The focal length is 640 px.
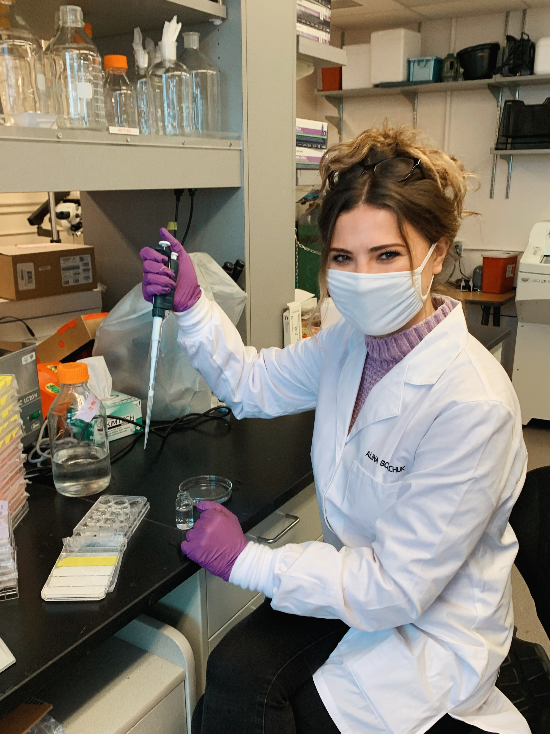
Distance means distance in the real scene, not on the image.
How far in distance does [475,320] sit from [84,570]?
3849 millimetres

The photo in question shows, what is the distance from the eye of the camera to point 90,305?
1953mm

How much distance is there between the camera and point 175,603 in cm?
110

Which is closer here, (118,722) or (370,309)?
(118,722)

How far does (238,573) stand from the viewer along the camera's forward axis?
0.95 meters

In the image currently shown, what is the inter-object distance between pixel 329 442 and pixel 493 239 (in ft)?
12.1

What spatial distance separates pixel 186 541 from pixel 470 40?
4.28m

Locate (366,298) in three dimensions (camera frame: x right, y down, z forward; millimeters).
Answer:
(149, -111, 1040)

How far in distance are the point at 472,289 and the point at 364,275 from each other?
339 centimetres

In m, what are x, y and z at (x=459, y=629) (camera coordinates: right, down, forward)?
(0.28, 0.39, 0.95)

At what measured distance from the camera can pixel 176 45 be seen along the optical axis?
1565 millimetres

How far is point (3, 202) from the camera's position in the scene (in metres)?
3.29

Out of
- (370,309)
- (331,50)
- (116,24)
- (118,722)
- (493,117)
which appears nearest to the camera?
(118,722)

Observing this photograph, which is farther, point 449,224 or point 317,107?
point 317,107

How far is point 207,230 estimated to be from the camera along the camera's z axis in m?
1.75

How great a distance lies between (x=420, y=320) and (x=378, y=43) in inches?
142

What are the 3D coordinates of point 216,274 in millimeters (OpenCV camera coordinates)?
(-142, -223, 1541)

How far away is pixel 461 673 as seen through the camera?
3.05 ft

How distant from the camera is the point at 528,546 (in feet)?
3.71

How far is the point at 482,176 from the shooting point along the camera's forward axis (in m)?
4.40

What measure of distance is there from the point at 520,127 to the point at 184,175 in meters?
3.12

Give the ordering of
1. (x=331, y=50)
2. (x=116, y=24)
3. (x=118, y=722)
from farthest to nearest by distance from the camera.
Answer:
1. (x=331, y=50)
2. (x=116, y=24)
3. (x=118, y=722)

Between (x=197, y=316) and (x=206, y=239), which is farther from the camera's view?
(x=206, y=239)
